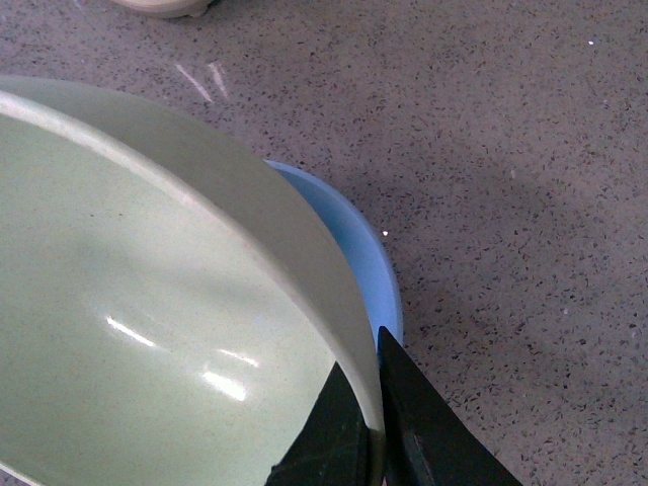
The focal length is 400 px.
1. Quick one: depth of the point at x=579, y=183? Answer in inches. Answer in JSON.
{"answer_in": 8.3}
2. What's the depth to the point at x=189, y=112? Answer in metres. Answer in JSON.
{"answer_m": 0.241}
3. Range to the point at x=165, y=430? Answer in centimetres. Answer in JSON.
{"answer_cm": 14.1}
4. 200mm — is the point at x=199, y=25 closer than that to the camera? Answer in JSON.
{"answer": false}
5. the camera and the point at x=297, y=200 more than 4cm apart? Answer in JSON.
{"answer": true}
